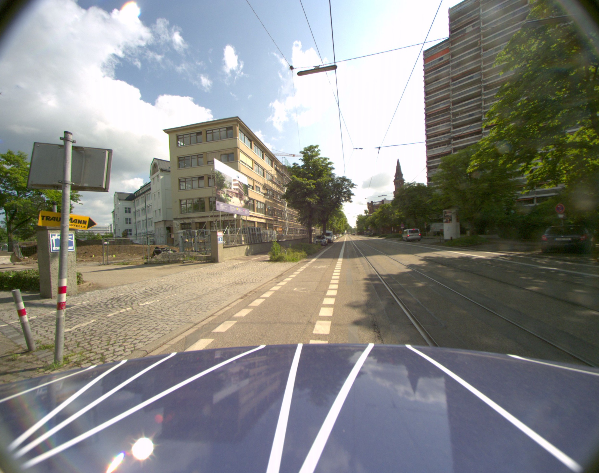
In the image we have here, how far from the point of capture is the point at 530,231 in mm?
19658

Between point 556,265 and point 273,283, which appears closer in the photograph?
point 273,283

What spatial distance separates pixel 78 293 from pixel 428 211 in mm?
42645

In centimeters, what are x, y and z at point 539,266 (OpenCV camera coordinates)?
(954, 112, 841)

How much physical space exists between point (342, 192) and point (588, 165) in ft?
76.1

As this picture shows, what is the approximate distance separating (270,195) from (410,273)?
47316mm

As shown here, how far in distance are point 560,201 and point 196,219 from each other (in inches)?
1679

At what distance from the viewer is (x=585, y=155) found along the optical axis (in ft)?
37.6

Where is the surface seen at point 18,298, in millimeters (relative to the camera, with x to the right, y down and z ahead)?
(-8187, 1735, 6107)

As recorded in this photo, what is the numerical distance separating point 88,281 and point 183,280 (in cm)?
398

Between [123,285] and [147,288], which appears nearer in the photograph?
[147,288]

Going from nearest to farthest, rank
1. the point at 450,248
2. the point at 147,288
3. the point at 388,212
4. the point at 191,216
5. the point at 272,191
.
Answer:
the point at 147,288 < the point at 450,248 < the point at 191,216 < the point at 272,191 < the point at 388,212

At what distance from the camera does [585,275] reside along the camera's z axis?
675cm

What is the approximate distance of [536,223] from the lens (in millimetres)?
18974

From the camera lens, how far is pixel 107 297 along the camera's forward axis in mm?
6261

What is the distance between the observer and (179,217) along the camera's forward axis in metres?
37.2

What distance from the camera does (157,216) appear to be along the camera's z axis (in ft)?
159

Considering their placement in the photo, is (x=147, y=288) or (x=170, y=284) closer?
(x=147, y=288)

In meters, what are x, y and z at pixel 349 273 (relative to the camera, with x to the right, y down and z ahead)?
(1.95, 1.40, 8.46)

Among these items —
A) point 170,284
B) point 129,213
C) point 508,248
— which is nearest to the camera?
point 170,284

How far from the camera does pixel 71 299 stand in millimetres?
6044

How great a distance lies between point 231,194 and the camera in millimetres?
15796

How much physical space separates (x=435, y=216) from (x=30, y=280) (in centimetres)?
4359
